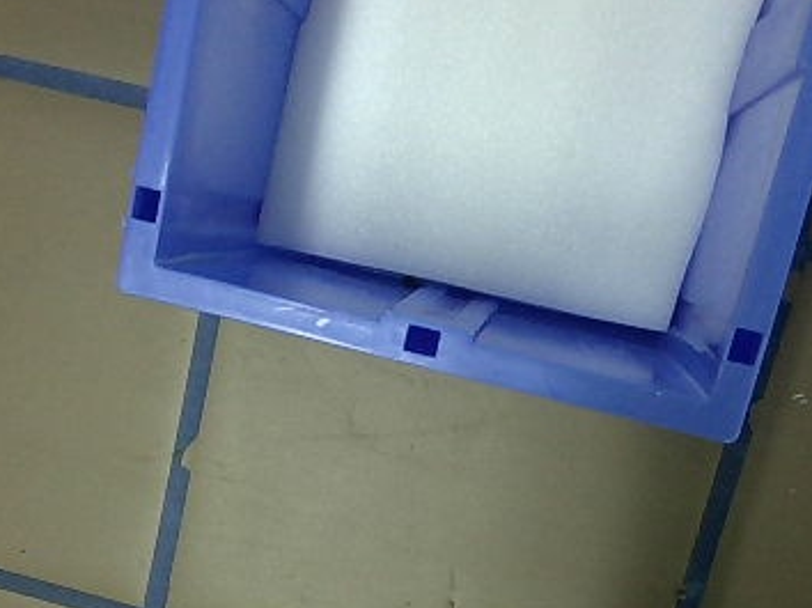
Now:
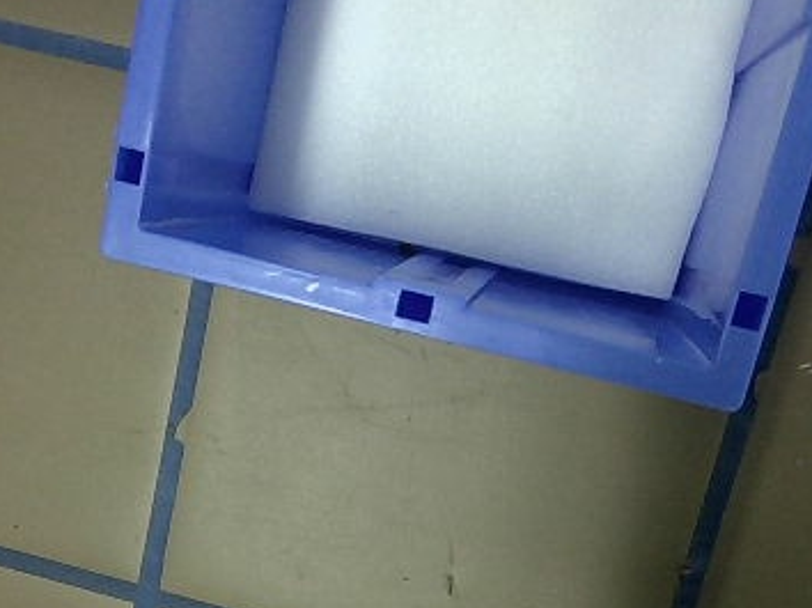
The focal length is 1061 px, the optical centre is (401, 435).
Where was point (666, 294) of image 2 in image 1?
[663, 327]
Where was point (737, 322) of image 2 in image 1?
[733, 357]
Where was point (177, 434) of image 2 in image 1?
[184, 461]
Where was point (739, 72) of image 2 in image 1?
[733, 114]
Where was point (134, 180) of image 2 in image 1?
[150, 218]
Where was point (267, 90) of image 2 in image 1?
[275, 128]
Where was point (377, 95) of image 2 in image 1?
[382, 133]
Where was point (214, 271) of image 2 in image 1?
[227, 306]
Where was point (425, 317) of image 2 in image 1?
[432, 352]
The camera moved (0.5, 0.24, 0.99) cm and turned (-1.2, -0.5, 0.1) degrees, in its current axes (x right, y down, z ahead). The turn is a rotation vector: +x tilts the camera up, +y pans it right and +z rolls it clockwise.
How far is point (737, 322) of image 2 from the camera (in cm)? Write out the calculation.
Match in image 1: (733, 357)
Lens distortion: small
With the camera's turn undone = (733, 357) rotated by (1.2, 0.5, -0.1) degrees = (744, 334)
Disparity in y = 334 - 322 = 12 px
Pixels from centre = 334 - 435 = -101 px
Depth = (focal length * move down - pixels from centre * move ahead) / disparity = (1061 * 0.24 - (-101) * 0.99) / 12 = (254.64 - (-99.99)) / 12 = 354.63 / 12 = 29.6 cm
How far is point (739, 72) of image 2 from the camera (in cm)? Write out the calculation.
Match in image 1: (733, 114)
Lens distortion: small
With the camera's turn undone = (733, 114) rotated by (1.2, 0.5, -0.1) degrees = (745, 88)
Disparity in y = 88 - 72 = 16 px
Pixels from centre = 88 - 435 = -347 px
Depth = (focal length * move down - pixels from centre * move ahead) / disparity = (1061 * 0.24 - (-347) * 0.99) / 16 = (254.64 - (-343.53)) / 16 = 598.17 / 16 = 37.4 cm
